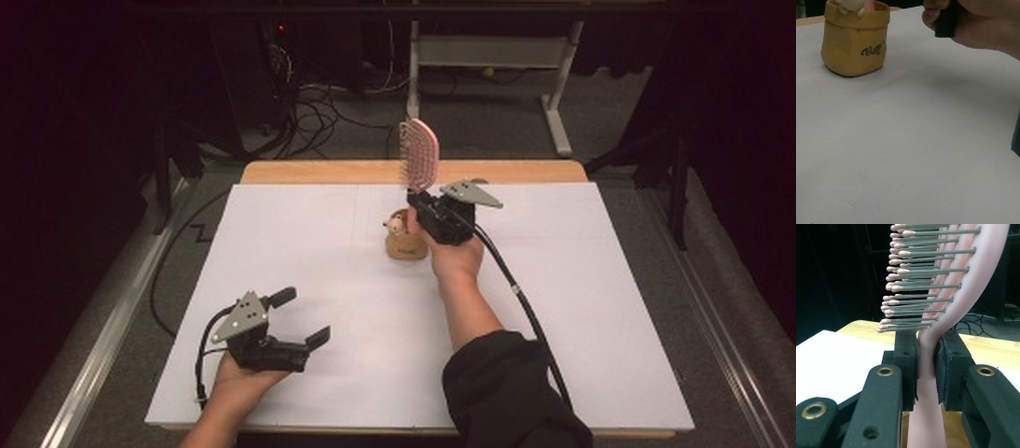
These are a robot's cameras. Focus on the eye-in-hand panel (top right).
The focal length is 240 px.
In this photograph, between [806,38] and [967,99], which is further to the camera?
[806,38]

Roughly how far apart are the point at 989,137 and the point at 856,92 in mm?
149

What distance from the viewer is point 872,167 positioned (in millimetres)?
181

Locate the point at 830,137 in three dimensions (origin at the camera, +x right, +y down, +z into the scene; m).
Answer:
(-0.068, 0.022, 0.199)

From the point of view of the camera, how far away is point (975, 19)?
26.6 centimetres

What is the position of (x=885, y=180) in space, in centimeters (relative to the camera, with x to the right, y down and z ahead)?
(-1.7, 5.1, 17.4)

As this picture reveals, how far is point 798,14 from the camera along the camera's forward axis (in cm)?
165.2

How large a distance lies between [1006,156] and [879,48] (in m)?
0.187

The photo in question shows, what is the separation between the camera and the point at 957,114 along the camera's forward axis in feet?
0.872

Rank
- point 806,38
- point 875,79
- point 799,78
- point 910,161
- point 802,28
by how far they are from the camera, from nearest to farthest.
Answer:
1. point 910,161
2. point 799,78
3. point 875,79
4. point 806,38
5. point 802,28

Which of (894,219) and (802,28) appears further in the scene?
(802,28)

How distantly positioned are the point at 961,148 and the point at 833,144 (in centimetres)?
11.4

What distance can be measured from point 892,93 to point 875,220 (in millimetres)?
158

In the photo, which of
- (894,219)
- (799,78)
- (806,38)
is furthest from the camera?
(806,38)

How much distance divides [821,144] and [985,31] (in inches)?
8.00

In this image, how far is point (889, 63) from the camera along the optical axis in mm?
343

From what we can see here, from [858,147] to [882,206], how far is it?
0.189 feet

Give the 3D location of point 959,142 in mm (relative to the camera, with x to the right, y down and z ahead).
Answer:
(48, 29, 226)

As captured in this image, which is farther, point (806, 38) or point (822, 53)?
point (806, 38)

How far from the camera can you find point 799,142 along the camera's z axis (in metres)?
0.187

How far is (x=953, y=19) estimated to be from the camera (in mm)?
280

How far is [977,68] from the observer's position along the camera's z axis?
38.3cm

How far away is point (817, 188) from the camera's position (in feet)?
0.513
